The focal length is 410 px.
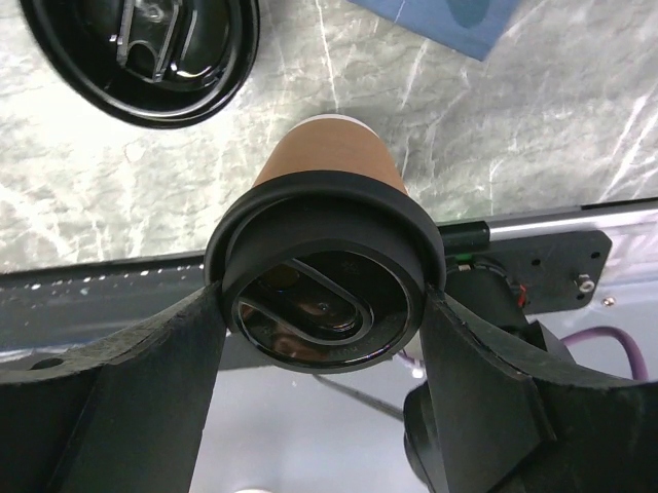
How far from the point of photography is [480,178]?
24.5 cm

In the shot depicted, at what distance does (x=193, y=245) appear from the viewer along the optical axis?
0.268 m

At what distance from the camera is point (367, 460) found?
456mm

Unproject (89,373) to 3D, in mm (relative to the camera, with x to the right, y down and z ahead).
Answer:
(-42, 22, 68)

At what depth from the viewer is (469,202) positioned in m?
0.255

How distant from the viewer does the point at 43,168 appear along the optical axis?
0.230 m

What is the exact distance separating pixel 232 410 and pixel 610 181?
0.360 m

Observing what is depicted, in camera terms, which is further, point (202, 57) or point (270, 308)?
point (202, 57)

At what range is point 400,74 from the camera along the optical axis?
0.675ft

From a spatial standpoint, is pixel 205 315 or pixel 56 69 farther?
pixel 56 69

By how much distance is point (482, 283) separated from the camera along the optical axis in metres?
0.250

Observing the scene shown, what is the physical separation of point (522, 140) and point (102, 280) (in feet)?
0.948

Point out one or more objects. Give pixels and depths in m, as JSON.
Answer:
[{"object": "coffee", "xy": [331, 164], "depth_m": 0.137}, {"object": "loose lid", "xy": [144, 51], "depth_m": 0.175}, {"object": "bench", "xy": [535, 123], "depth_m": 0.225}]

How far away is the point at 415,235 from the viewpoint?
13.1 cm

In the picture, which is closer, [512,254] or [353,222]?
[353,222]

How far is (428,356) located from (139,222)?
0.668 feet

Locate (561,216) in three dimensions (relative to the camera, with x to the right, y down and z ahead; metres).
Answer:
(0.148, -0.019, 0.265)

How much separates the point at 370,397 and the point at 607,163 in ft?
0.866
